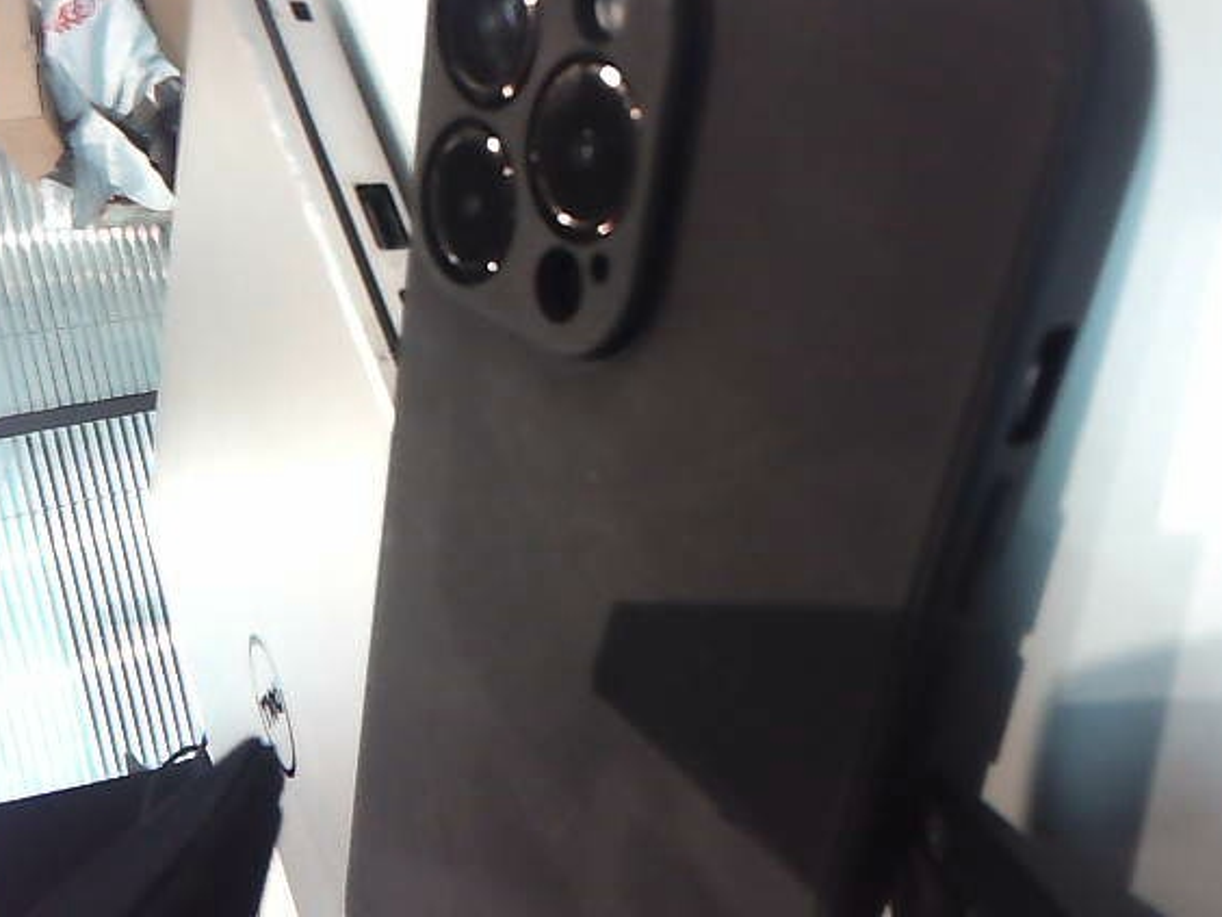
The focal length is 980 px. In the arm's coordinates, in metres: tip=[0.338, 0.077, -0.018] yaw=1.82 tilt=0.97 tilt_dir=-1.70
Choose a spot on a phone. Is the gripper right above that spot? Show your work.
Phone: at (778, 148)
Spot straight below the gripper: (662, 745)
Gap right in the image ~ 0.011 m
Gap up in the image ~ 0.060 m
Image right, in the arm's axes = (cos(yaw), sin(yaw)) = (cos(1.82), sin(1.82)) = (-0.247, 0.969)
Image up, in the arm's axes = (-sin(yaw), cos(yaw)) = (-0.969, -0.247)
Move = gap right * image right + gap up * image up = 0.011 * (-0.247, 0.969) + 0.060 * (-0.969, -0.247) = (-0.061, -0.004) m
Target = tip + move = (0.338, 0.077) + (-0.061, -0.004) = (0.277, 0.073) m
Distance to move = sqrt((-0.061)**2 + (-0.004)**2) = 0.061 m
Lined up (within 0.02 m)? 0.061 >= 0.02, so no
